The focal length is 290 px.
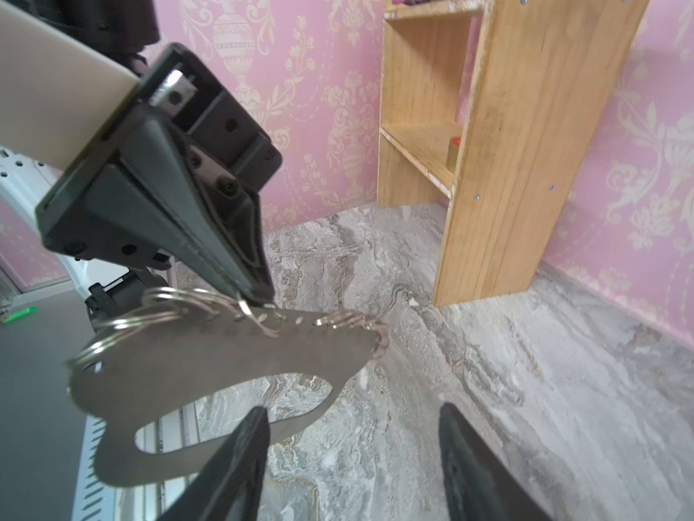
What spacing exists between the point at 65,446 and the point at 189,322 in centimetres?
46.2

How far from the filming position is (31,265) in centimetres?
61.3

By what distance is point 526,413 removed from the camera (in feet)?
1.298

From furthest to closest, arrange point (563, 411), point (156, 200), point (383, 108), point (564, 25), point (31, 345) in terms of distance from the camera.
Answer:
point (383, 108)
point (31, 345)
point (563, 411)
point (564, 25)
point (156, 200)

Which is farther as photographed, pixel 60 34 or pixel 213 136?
pixel 213 136

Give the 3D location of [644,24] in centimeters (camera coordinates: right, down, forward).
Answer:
(44.6, -33.1, 42.3)

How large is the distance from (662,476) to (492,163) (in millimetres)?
400

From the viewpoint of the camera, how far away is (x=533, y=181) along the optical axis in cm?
43.1

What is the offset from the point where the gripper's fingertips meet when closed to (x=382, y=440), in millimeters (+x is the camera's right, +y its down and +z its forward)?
(45, 166, 281)

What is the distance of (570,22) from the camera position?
0.320 m

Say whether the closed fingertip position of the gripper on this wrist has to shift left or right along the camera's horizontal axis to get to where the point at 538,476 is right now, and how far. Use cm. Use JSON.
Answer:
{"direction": "right", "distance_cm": 22.2}

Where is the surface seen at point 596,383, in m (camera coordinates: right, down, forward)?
(0.365, 0.168, 0.425)

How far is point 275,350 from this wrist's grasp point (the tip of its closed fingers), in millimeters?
42

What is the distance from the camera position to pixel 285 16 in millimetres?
615

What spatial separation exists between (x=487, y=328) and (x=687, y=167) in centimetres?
36.9

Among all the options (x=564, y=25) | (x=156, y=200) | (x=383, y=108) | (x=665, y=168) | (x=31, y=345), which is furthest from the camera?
(x=383, y=108)

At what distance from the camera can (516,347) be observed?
0.476 metres

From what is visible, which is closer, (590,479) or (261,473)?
(261,473)

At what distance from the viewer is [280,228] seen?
856 mm

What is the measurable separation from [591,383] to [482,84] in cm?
42.2

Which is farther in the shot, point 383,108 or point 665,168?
point 383,108

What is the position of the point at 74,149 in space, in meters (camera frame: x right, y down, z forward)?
(-0.119, -0.046, 0.129)

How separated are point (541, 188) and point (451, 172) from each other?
0.437ft

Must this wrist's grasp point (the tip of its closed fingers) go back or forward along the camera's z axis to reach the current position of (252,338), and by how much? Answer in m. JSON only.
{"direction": "forward", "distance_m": 0.019}

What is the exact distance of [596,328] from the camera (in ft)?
1.639

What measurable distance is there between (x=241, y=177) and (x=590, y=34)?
1.419ft

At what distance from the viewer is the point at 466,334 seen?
49.7 centimetres
